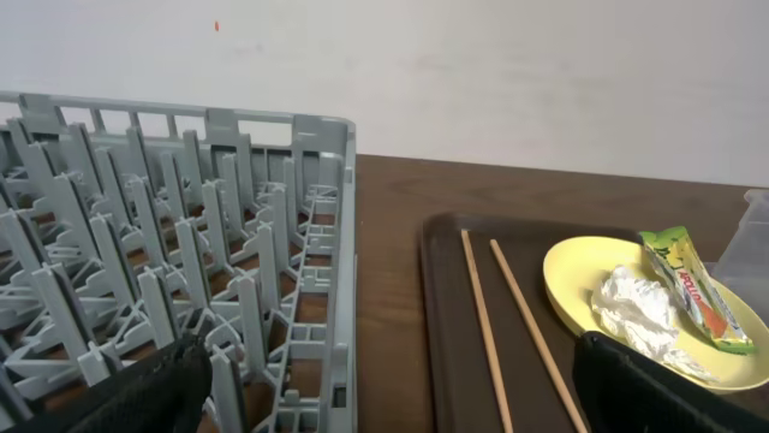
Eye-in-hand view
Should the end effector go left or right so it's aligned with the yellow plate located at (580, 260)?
right
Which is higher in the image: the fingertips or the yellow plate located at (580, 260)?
the yellow plate located at (580, 260)
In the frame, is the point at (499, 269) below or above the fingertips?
above
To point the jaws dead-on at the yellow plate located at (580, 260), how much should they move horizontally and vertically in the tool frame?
right by 0.202 m / down by 0.147 m
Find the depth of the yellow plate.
0.406 m
